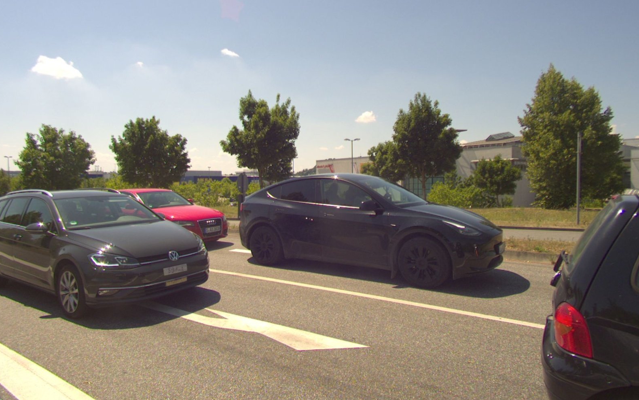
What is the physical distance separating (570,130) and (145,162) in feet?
109

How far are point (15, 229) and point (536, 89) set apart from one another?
2756 centimetres

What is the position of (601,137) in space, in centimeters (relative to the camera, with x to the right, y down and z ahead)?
(1565, -338, 2331)

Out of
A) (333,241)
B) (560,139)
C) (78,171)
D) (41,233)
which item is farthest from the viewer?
(78,171)

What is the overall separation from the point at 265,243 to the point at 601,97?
950 inches

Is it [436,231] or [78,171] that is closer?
[436,231]

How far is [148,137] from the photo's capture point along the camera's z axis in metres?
36.4

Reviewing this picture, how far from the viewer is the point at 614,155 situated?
24.4 m

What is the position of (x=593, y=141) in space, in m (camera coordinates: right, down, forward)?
(14.54, -3.07, 22.36)

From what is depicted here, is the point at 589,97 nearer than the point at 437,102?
Yes

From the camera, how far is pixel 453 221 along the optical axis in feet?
18.4

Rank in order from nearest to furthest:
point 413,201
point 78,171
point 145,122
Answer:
point 413,201
point 145,122
point 78,171

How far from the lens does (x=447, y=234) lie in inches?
221

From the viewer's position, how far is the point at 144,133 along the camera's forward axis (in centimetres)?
3630

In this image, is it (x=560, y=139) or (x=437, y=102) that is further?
(x=437, y=102)

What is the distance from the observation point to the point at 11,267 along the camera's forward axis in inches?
215

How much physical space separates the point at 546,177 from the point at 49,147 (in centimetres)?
4252

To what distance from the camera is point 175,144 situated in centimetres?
3838

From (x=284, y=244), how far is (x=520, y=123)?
2384cm

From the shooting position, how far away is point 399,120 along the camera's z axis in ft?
100

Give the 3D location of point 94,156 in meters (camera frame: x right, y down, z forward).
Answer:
(-24.80, -4.67, 42.80)

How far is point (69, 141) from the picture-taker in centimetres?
3972

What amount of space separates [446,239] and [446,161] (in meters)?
26.5
